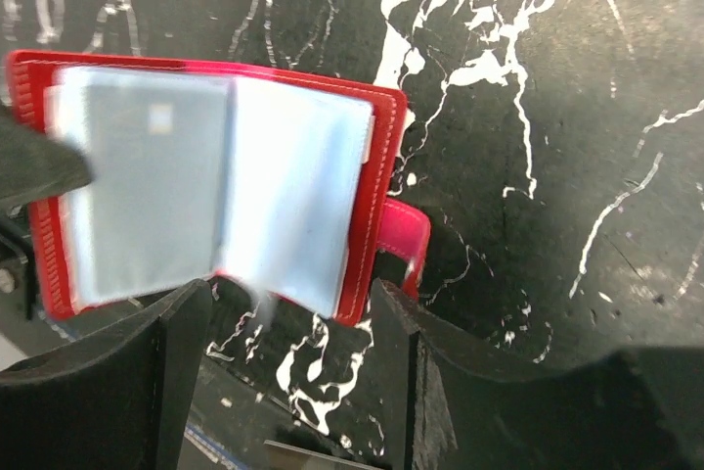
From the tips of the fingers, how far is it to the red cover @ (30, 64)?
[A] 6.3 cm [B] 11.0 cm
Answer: B
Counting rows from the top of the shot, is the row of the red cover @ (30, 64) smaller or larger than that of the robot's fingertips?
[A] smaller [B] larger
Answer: A
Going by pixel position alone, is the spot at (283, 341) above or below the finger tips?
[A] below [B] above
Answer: A
